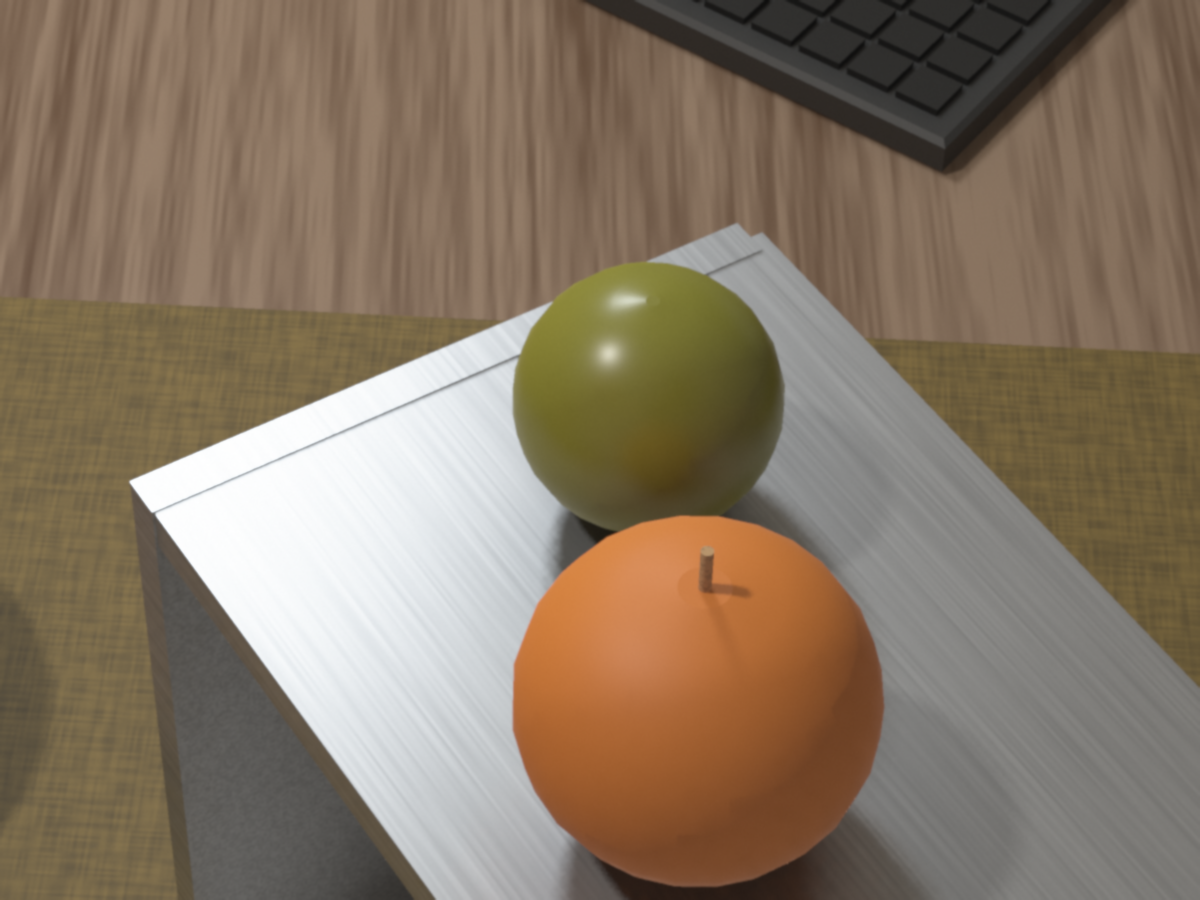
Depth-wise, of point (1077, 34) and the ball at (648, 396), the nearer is the ball at (648, 396).
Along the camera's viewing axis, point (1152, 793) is 681 mm out.
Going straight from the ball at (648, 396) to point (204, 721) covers 158 mm.
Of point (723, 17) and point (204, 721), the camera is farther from point (723, 17).
